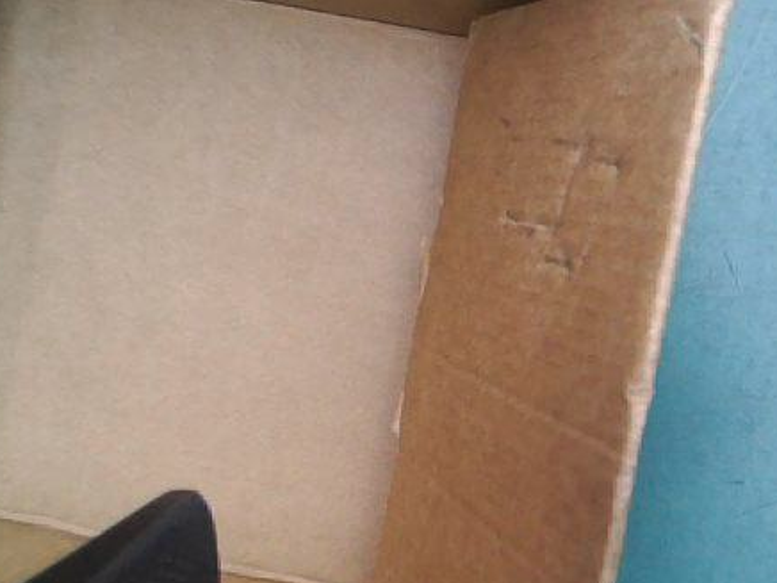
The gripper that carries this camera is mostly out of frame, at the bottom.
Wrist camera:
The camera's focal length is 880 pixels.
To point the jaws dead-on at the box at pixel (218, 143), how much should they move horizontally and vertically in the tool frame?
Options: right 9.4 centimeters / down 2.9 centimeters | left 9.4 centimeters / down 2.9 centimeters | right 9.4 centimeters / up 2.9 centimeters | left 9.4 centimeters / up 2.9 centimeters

left 9.4 centimeters / up 2.9 centimeters

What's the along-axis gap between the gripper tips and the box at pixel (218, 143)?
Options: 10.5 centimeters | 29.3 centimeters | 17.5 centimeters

17.5 centimeters

